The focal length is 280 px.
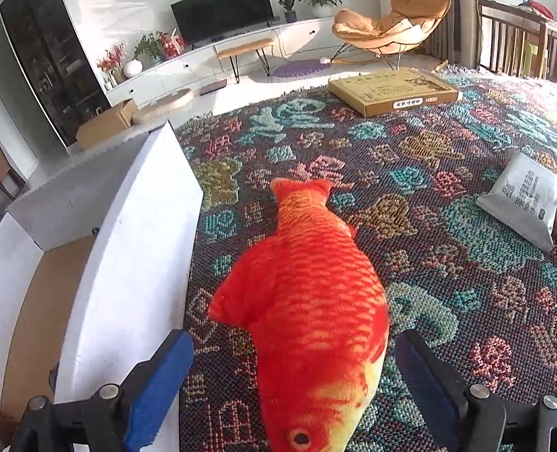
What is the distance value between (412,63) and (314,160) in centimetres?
231.3

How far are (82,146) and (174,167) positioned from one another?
2.88 m

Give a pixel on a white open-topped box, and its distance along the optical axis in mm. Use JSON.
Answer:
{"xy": [135, 233], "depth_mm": 175}

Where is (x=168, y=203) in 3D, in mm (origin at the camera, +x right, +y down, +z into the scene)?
(-95, -20, 232)

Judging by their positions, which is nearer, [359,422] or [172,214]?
[359,422]

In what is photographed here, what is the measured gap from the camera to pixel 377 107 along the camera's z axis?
1.179 ft

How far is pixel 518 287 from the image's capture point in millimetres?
163

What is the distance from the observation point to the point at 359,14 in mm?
1644

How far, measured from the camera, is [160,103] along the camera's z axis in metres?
2.31

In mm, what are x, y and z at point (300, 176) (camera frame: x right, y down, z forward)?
(23, -54, 304)

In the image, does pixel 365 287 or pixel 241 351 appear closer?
pixel 365 287

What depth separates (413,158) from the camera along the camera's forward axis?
0.29 metres

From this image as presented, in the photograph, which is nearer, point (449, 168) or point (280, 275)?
point (280, 275)

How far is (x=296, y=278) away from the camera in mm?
155

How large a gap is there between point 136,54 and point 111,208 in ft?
9.73

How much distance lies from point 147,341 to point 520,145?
47.0 cm

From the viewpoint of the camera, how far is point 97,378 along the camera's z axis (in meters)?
0.10

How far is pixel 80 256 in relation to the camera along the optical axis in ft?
1.00
